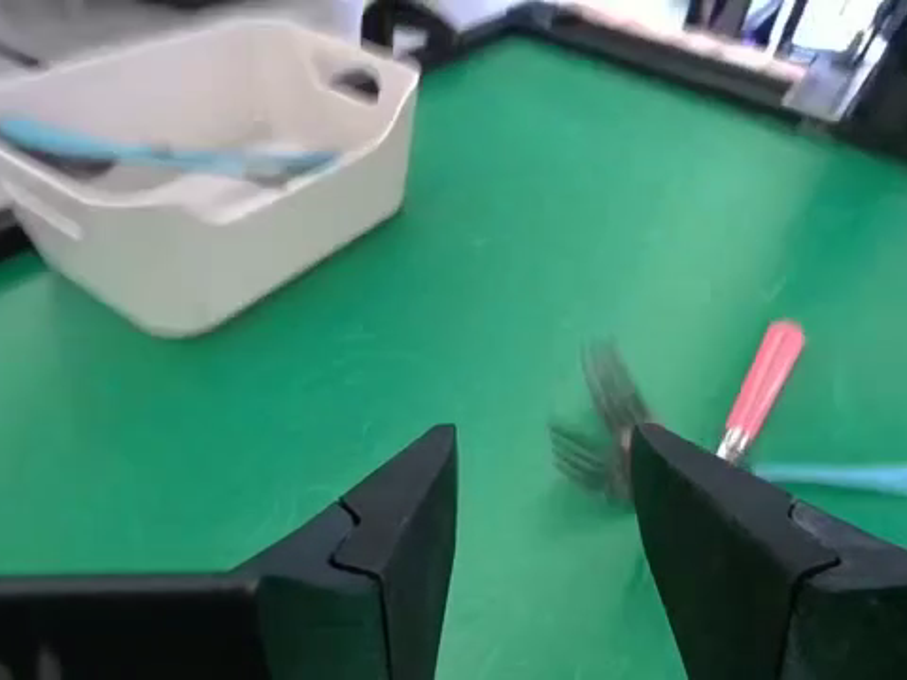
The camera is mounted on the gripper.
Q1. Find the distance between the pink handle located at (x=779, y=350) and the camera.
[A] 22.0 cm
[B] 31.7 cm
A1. B

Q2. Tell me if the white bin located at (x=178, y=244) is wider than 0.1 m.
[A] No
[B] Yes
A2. B

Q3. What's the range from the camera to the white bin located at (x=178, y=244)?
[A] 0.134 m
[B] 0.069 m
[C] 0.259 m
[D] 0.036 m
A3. C

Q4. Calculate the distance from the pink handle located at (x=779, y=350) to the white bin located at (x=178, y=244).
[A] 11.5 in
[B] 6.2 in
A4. A

